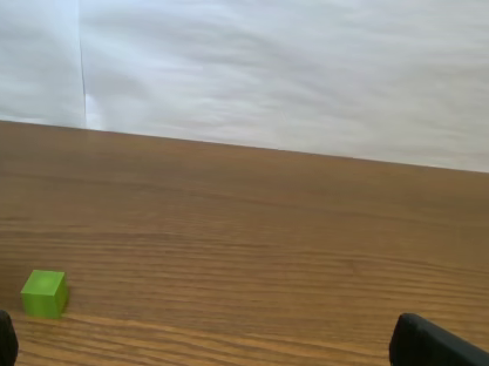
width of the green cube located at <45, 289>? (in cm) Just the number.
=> 3.5
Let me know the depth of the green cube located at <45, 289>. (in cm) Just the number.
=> 30.3
